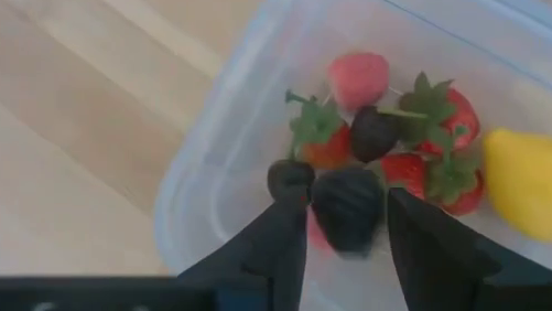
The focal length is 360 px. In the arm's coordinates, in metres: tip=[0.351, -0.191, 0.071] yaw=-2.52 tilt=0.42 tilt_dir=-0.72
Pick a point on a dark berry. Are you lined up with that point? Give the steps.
Dark berry: pixel (349, 208)
Spot straight below the gripper: (352, 207)
Offset right in the image ~ -0.001 m
Offset up in the image ~ -0.001 m
Image right, in the arm's axes = (cos(yaw), sin(yaw)) = (cos(-2.52), sin(-2.52)) = (-0.813, -0.582)
Image up, in the arm's axes = (-sin(yaw), cos(yaw)) = (0.582, -0.813)
Move = offset right * image right + offset up * image up = -0.001 * (-0.813, -0.582) + (-0.001) * (0.582, -0.813) = (0.000, 0.001) m
Goal = tip + move = (0.351, -0.191) + (0.000, 0.001) = (0.351, -0.190) m
Distance to move = sqrt(0.000**2 + 0.001**2) = 0.001 m
Lined up (within 0.02 m)? 0.001 < 0.02, so yes
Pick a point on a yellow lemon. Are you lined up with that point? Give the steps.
Yellow lemon: pixel (544, 188)
Spot straight below the gripper: (352, 207)
Offset right in the image ~ 0.077 m
Offset up in the image ~ 0.004 m
Image right, in the arm's axes = (cos(yaw), sin(yaw)) = (cos(-2.52), sin(-2.52)) = (-0.813, -0.582)
Image up, in the arm's axes = (-sin(yaw), cos(yaw)) = (0.582, -0.813)
Move = offset right * image right + offset up * image up = 0.077 * (-0.813, -0.582) + 0.004 * (0.582, -0.813) = (-0.060, -0.048) m
Goal = tip + move = (0.351, -0.191) + (-0.060, -0.048) = (0.291, -0.239) m
Distance to move = sqrt((-0.060)**2 + (-0.048)**2) = 0.077 m
Lined up (within 0.02 m)? 0.077 >= 0.02, so no
